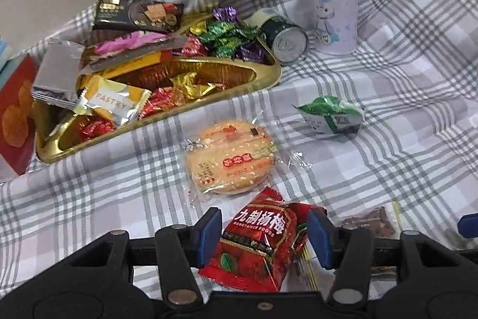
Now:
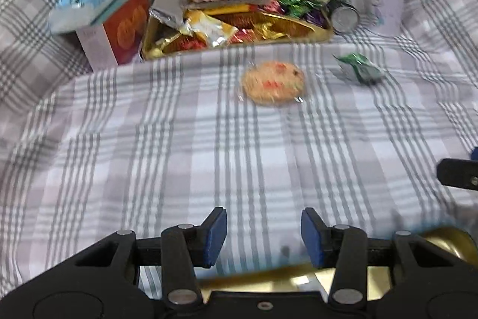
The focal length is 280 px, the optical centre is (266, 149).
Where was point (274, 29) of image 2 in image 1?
[200, 81]
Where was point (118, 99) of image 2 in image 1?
[23, 227]
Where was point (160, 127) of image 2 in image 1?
hidden
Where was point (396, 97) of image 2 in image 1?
[388, 144]
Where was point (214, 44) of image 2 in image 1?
[122, 123]
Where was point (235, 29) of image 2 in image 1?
[148, 93]
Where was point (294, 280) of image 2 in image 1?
out of view
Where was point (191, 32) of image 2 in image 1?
[89, 110]
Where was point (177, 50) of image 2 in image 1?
[78, 141]
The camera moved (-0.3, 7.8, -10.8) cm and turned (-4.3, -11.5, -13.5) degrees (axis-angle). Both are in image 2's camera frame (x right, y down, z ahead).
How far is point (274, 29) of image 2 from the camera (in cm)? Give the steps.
Match in image 1: (200, 81)
Lens distortion: too large to triangulate
Depth ~ 41.0 cm
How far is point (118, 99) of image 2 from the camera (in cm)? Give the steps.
Match in image 1: (23, 227)
Lens distortion: too large to triangulate
Depth ~ 34.9 cm
